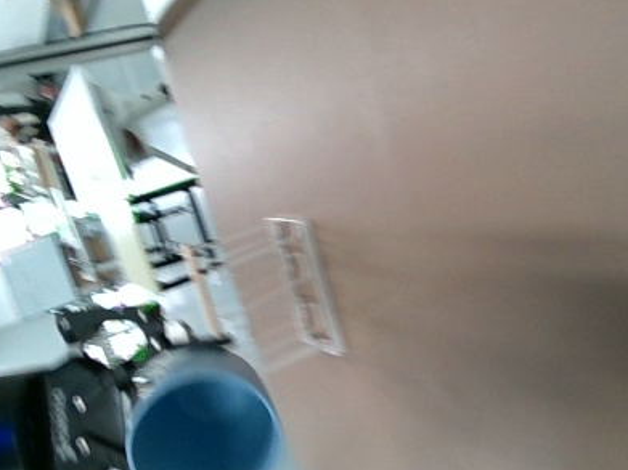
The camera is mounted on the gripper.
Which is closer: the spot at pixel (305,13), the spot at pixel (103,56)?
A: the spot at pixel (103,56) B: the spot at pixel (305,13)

B

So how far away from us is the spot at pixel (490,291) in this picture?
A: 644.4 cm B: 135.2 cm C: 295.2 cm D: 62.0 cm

D

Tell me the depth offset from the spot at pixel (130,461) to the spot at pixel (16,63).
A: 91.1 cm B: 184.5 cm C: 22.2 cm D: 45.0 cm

A

